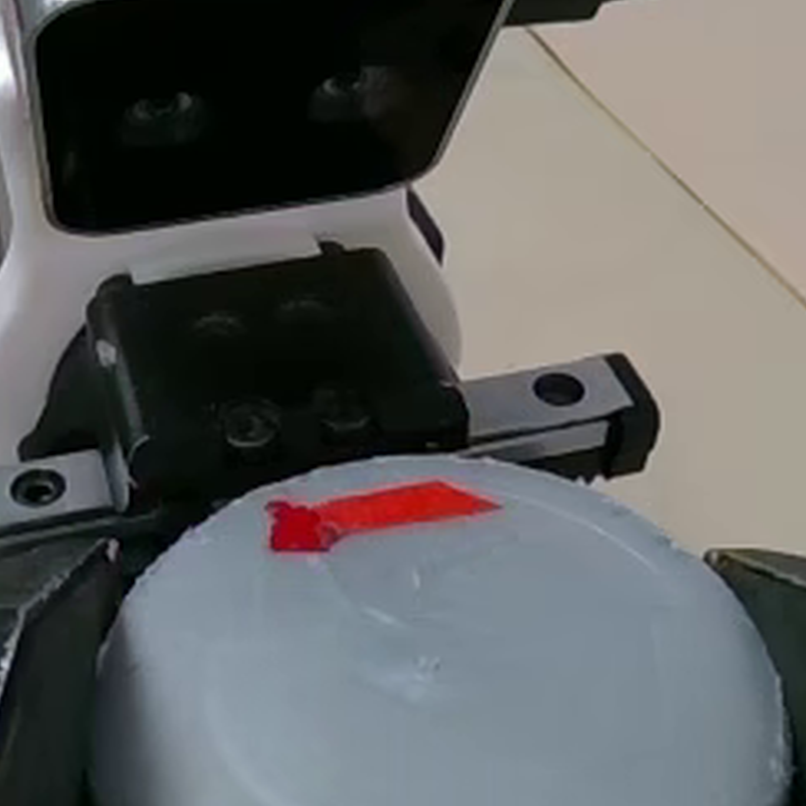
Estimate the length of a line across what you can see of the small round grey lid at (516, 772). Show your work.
Physical span ≈ 4.3 cm
Edges: (94, 772), (787, 772)
Span in the image = 787 − 94 = 693 px
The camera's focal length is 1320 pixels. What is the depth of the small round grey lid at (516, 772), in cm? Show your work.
Distance = focal length × physical span / span in the image = 1320 × 4.3 / 693 = 8.2 cm
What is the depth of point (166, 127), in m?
0.12
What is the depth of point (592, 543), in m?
0.10
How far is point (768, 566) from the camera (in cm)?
9.5
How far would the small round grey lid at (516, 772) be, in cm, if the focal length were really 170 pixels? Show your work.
Distance = focal length × physical span / span in the image = 170 × 4.3 / 693 = 1.1 cm
